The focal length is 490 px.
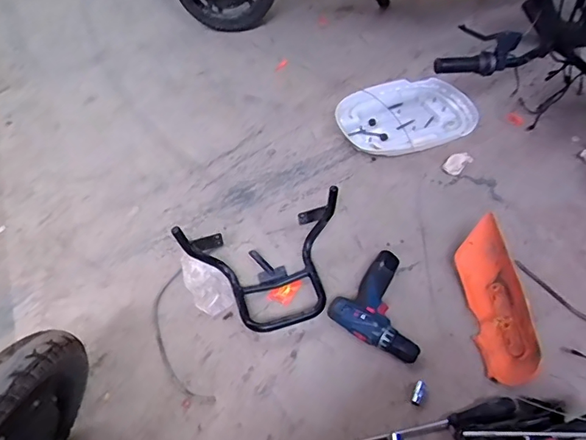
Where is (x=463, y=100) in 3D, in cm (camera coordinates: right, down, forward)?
(48.6, -34.0, 138.7)

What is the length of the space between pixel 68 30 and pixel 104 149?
0.707 metres

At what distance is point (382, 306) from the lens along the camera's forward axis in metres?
0.945

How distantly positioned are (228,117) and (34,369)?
3.270 feet

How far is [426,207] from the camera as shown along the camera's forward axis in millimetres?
1137

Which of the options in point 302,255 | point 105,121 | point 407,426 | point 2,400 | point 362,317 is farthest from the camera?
point 105,121

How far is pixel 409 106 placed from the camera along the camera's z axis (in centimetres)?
141.2

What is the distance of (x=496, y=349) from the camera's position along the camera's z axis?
0.884 meters

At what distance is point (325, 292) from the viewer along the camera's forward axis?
100.2cm

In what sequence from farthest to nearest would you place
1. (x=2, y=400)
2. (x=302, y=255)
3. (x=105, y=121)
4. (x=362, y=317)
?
(x=105, y=121)
(x=302, y=255)
(x=362, y=317)
(x=2, y=400)

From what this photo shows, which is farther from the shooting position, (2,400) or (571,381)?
(571,381)

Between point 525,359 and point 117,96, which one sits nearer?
point 525,359

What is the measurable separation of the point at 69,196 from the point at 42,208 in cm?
6.9

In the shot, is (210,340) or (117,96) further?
(117,96)

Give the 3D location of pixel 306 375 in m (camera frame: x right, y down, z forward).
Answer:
(0.025, 0.286, 0.894)

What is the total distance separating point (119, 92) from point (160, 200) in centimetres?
51.8

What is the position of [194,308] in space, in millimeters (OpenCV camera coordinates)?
(-201, 179, 990)

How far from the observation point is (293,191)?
3.962ft

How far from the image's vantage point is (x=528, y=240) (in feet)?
3.443

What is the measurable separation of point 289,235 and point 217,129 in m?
0.511

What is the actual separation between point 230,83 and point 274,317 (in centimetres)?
85.0

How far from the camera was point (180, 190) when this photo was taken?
4.003 feet

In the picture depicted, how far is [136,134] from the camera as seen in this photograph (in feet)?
4.614
